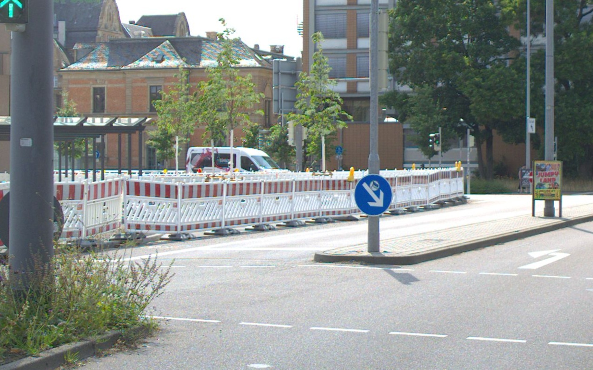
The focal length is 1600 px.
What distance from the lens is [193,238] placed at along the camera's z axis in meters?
29.4

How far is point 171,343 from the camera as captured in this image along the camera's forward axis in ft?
41.2

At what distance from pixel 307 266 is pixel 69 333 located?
409 inches

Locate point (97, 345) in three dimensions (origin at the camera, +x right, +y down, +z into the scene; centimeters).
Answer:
(-143, 114, 1151)

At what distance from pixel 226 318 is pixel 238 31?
36.5 m

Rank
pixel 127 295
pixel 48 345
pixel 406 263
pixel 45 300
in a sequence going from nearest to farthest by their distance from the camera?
pixel 48 345
pixel 45 300
pixel 127 295
pixel 406 263

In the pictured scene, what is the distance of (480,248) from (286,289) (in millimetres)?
7850

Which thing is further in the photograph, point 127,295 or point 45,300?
point 127,295

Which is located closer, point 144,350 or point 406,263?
point 144,350

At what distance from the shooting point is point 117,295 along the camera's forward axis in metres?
12.9

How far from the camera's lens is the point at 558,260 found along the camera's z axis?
23.6 m

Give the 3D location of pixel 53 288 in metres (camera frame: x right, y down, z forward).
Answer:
(-1.80, 0.77, 11.86)

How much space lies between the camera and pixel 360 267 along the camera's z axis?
21.3 metres

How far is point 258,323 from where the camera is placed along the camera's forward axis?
14331 millimetres

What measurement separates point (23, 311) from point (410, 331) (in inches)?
161

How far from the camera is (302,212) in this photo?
36.0 meters

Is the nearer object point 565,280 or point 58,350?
point 58,350

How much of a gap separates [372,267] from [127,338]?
10.2 m

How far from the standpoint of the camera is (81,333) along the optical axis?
38.5ft

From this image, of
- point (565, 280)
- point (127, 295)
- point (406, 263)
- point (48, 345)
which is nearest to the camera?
point (48, 345)

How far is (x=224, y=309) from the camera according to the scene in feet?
50.4

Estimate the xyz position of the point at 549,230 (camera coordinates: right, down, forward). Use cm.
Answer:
(484, 87, 3076)

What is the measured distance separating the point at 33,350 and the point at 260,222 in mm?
22444
